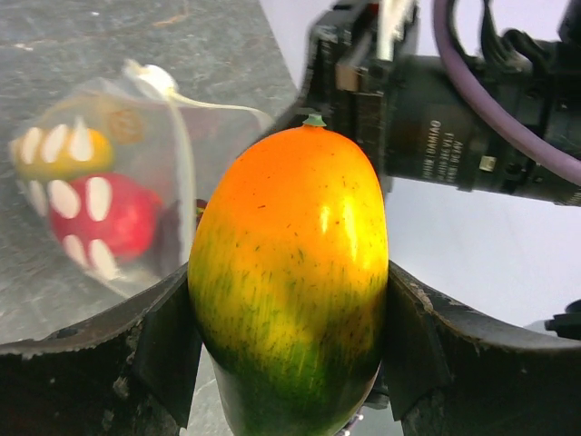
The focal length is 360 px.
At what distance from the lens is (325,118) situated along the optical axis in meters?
0.159

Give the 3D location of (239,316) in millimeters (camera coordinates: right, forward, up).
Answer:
(-15, 95, -27)

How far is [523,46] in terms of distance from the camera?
13.5cm

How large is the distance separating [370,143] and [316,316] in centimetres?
8.1

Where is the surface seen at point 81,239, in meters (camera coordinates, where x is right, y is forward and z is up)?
(-0.159, 0.260, -0.016)

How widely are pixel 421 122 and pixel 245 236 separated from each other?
9.5cm

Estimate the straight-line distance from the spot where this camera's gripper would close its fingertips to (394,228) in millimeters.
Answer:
646

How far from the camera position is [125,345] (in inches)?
2.79

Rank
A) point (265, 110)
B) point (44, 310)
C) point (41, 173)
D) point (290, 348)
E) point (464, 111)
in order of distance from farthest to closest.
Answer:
1. point (265, 110)
2. point (44, 310)
3. point (41, 173)
4. point (464, 111)
5. point (290, 348)

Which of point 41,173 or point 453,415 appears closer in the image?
point 453,415

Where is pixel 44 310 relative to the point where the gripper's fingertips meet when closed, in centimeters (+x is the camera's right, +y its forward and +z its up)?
(-22.7, 17.0, -6.5)

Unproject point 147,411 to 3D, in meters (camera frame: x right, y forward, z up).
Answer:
(-0.034, 0.080, -0.044)

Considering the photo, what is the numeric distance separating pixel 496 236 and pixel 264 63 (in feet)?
1.787

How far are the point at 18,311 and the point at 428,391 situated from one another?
1.166ft

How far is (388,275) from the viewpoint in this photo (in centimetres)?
11.7

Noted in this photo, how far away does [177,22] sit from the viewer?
53.3 cm

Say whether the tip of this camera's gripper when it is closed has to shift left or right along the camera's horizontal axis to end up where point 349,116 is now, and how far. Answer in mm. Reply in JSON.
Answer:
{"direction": "right", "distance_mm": 25}

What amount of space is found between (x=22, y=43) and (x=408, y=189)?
631 mm

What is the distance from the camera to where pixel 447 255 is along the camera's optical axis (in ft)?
2.356

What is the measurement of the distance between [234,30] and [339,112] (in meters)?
0.577

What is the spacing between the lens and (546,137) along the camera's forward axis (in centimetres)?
13.1

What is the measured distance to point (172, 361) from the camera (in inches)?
3.78

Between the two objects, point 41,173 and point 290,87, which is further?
point 290,87

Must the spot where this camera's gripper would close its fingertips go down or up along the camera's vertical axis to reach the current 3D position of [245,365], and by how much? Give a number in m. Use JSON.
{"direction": "down", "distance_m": 0.022}

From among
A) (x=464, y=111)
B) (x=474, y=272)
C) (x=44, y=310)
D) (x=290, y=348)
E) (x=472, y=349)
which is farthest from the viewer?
(x=474, y=272)

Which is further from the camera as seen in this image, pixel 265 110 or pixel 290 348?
pixel 265 110

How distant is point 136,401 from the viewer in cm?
7.5
